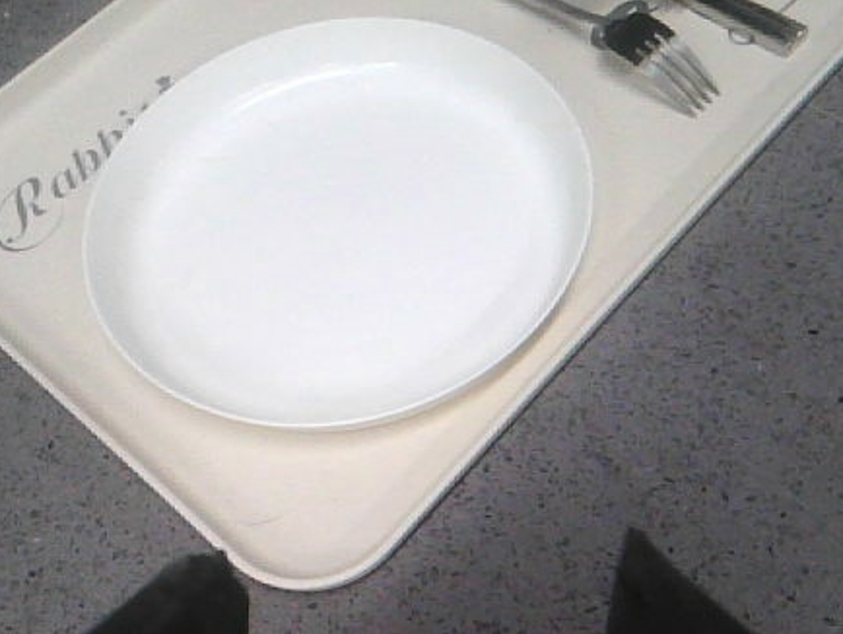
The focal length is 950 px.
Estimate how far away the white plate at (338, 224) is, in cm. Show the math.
True span ≈ 18.4 cm
Edge pixels: (90, 286), (588, 161)
Apparent span = √((588 - 90)² + (286 - 161)²) = 513 px
Depth = focal length × true span / apparent span = 950 × 18.4 / 513 = 34.1 cm
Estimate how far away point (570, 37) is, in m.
0.396
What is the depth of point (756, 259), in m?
0.335
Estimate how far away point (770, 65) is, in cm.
37.5
